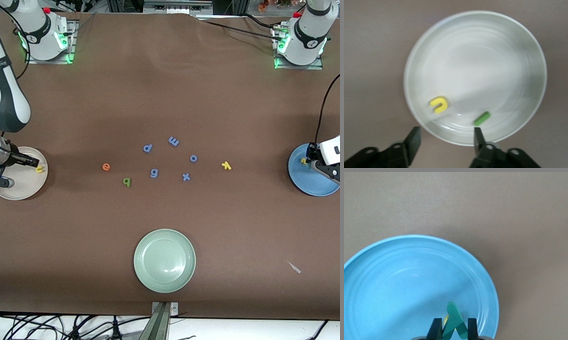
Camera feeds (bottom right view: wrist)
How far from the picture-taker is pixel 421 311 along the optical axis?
0.743 ft

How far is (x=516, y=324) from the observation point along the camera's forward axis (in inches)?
9.91

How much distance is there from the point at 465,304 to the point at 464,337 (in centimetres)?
8.2

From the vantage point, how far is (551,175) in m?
0.232

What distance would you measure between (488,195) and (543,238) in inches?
3.82

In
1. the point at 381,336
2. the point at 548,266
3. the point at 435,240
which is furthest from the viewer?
the point at 548,266

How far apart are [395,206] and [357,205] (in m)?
0.041

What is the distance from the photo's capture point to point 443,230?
8.85 inches

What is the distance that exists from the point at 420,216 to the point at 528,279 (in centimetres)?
16.6

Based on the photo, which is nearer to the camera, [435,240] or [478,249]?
[435,240]

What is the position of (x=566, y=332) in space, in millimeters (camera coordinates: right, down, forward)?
(170, 118, 263)

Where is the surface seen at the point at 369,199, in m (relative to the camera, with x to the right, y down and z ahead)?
(-0.098, -0.065, 0.211)

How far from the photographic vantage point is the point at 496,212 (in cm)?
22.9

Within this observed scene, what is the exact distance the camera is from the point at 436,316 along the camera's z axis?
229mm

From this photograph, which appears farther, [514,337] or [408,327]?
[514,337]

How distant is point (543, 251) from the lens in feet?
0.798

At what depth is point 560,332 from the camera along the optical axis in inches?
10.32

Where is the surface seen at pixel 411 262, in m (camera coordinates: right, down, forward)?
(-0.053, 0.008, 0.219)

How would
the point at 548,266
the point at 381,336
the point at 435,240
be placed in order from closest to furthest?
the point at 435,240 → the point at 381,336 → the point at 548,266

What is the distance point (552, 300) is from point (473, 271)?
0.132 metres

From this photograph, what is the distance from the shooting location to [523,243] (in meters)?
0.238

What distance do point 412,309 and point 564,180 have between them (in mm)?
261

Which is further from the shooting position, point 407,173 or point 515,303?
point 515,303
